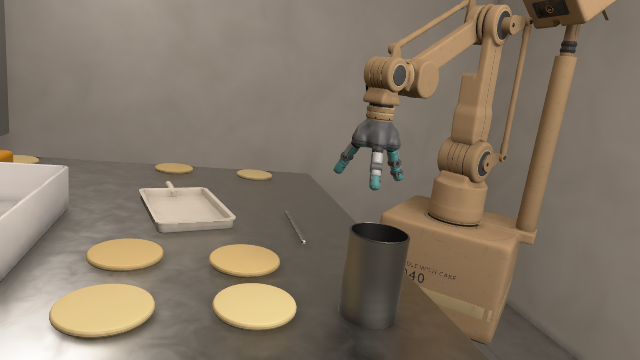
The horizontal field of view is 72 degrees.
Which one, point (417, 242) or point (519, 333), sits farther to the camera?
point (519, 333)

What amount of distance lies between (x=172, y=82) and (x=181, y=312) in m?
2.092

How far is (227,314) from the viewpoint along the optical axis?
0.834m

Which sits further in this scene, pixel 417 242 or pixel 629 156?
pixel 629 156

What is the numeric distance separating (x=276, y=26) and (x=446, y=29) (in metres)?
1.177

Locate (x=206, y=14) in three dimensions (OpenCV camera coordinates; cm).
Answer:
(-67.5, -98.4, 261.2)

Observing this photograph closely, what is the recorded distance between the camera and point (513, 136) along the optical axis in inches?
111.70

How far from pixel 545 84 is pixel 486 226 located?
1.740 m

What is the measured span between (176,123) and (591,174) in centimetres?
235.5

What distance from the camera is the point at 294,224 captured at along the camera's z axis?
1384mm

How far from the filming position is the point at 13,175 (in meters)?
1.263

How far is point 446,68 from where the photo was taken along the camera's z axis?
10.131 ft

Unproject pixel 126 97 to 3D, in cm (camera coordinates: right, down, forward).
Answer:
(-115.1, -49.1, 261.3)

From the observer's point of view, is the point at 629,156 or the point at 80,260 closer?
the point at 80,260

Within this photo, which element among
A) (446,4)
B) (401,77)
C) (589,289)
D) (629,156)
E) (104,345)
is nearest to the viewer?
(104,345)

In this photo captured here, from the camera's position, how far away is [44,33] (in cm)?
242.8

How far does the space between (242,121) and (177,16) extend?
71.7 centimetres

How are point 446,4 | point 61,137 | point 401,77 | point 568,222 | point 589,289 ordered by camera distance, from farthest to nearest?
point 446,4 > point 61,137 > point 568,222 > point 589,289 > point 401,77

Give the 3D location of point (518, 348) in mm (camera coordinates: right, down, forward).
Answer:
(1045, 887, 2312)

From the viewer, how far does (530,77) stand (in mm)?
2720

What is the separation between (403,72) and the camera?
90.8 centimetres

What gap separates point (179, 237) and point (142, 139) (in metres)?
1.693

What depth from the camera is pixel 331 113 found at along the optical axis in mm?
2957
